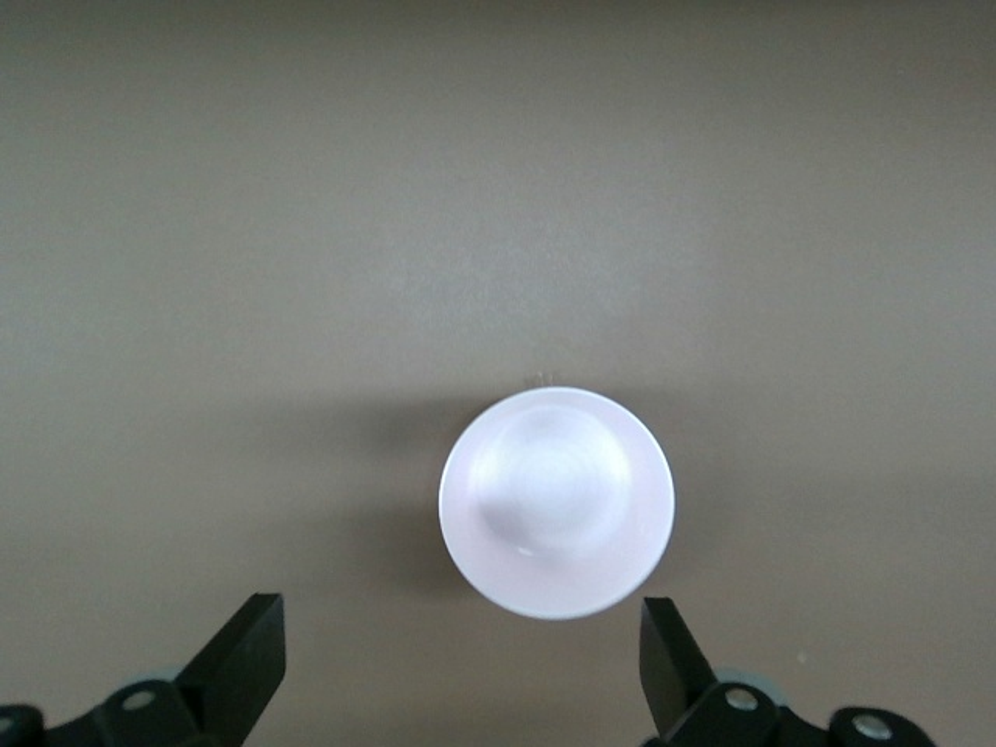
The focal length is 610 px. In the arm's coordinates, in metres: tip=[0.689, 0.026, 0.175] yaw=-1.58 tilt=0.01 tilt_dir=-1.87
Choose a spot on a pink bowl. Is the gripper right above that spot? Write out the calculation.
Pink bowl: pixel (557, 500)
Spot straight below the gripper: (480, 462)
Offset right in the image ≈ 0.044 m
Offset up in the image ≈ -0.025 m
Image right, in the arm's axes = (cos(yaw), sin(yaw)) = (cos(-1.58), sin(-1.58)) = (-0.009, -1.000)
Image up, in the arm's axes = (-sin(yaw), cos(yaw)) = (1.000, -0.009)
Move = offset right · image right + offset up · image up = 0.044 · (-0.009, -1.000) + (-0.025) · (1.000, -0.009) = (-0.025, -0.044) m
Target = tip + move = (0.689, 0.026) + (-0.025, -0.044) = (0.664, -0.018) m
Length of the move = √((-0.025)² + (-0.044)²) = 0.051 m
Lined up (within 0.02 m)? 0.051 ≥ 0.02, so no
